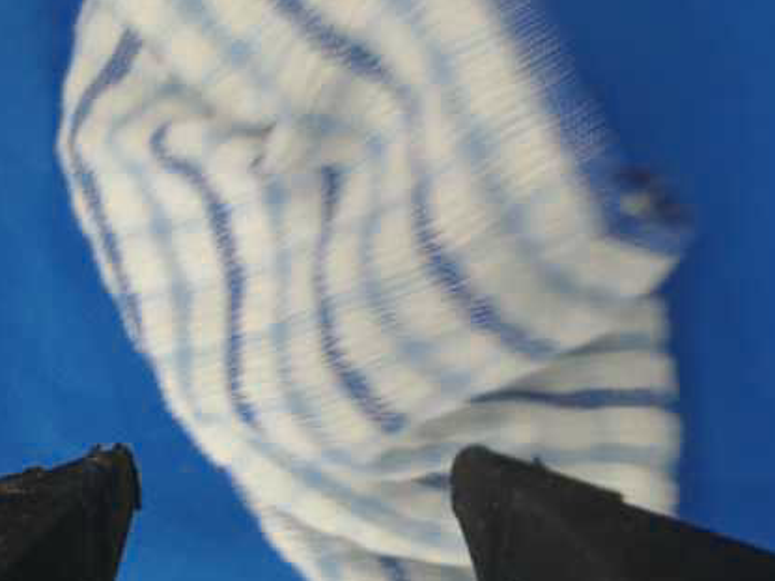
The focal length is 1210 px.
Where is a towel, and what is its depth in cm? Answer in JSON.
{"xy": [365, 247], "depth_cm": 22.1}
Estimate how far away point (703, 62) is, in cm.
27.0
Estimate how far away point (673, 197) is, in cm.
26.6
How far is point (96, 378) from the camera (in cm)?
25.2
